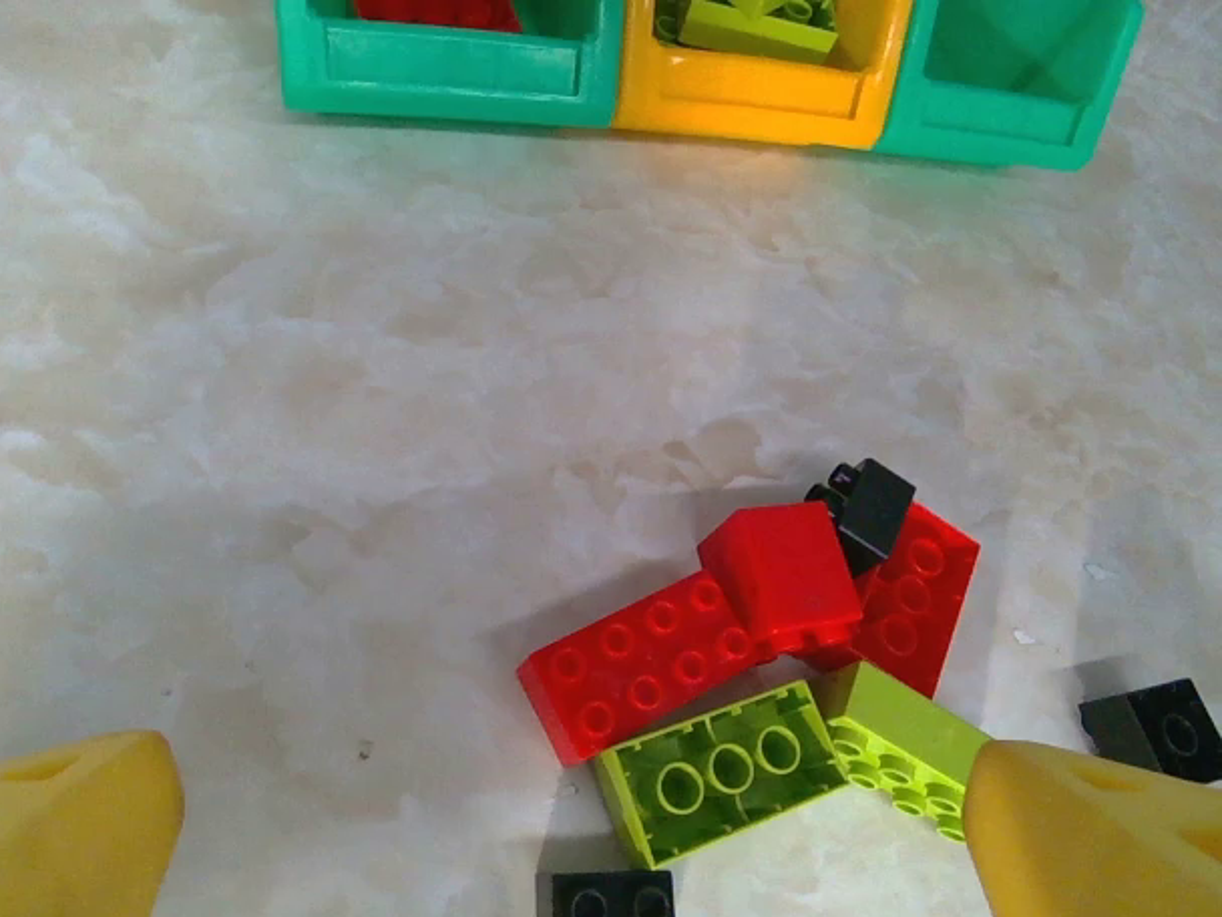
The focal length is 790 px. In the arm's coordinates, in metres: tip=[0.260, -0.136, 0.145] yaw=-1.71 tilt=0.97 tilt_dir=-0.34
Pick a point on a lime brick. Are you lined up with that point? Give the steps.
Lime brick: at (720, 769)
Where the gripper would land if lowered straight down: (426, 844)
Gap right in the image ≈ 0.078 m
Gap up in the image ≈ 0.020 m
Image right, in the arm's axes = (cos(yaw), sin(yaw)) = (cos(-1.71), sin(-1.71)) = (-0.139, -0.990)
Image up, in the arm's axes = (-sin(yaw), cos(yaw)) = (0.990, -0.139)
Move = gap right × image right + gap up × image up = 0.078 × (-0.139, -0.990) + 0.020 × (0.990, -0.139) = (0.009, -0.080) m
Goal = tip + move = (0.260, -0.136) + (0.009, -0.080) = (0.269, -0.216) m
Length of the move = √(0.009² + (-0.080)²) = 0.081 m
Lined up (within 0.02 m)? 0.081 ≥ 0.02, so no
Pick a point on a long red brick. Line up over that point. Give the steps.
Long red brick: at (640, 664)
Where the gripper would land if lowered straight down: (426, 844)
Gap right in the image ≈ 0.053 m
Gap up in the image ≈ 0.047 m
Image right, in the arm's axes = (cos(yaw), sin(yaw)) = (cos(-1.71), sin(-1.71)) = (-0.139, -0.990)
Image up, in the arm's axes = (-sin(yaw), cos(yaw)) = (0.990, -0.139)
Move = gap right × image right + gap up × image up = 0.053 × (-0.139, -0.990) + 0.047 × (0.990, -0.139) = (0.039, -0.059) m
Goal = tip + move = (0.260, -0.136) + (0.039, -0.059) = (0.299, -0.195) m
Length of the move = √(0.039² + (-0.059)²) = 0.071 m
Already lined up (within 0.02 m)? 0.071 ≥ 0.02, so no
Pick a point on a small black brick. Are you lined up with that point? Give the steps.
Small black brick: at (871, 503)
Where the gripper would land if lowered straight down: (426, 844)
Gap right in the image ≈ 0.128 m
Gap up in the image ≈ 0.101 m
Image right, in the arm's axes = (cos(yaw), sin(yaw)) = (cos(-1.71), sin(-1.71)) = (-0.139, -0.990)
Image up, in the arm's axes = (-sin(yaw), cos(yaw)) = (0.990, -0.139)
Move = gap right × image right + gap up × image up = 0.128 × (-0.139, -0.990) + 0.101 × (0.990, -0.139) = (0.082, -0.141) m
Goal = tip + move = (0.260, -0.136) + (0.082, -0.141) = (0.342, -0.277) m
Length of the move = √(0.082² + (-0.141)²) = 0.163 m
Lined up (within 0.02 m)? 0.163 ≥ 0.02, so no
